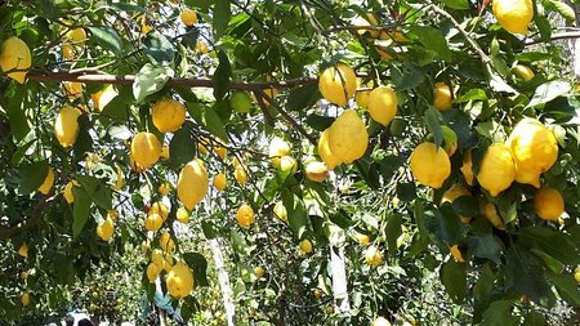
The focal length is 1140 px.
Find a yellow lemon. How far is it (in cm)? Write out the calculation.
Location: (532, 150)
Edges: (532, 119), (534, 186)
Size in the image = sqrt((534 - 532)**2 + (186 - 119)**2) = 67 px
Physical size ~ 10.0 cm
Distance from the camera = focal length * physical size / size in the image = 1140 * 10.0 / 67 = 170.1 cm
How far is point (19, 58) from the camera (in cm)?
178.6
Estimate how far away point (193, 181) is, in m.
1.960
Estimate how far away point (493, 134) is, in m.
1.761
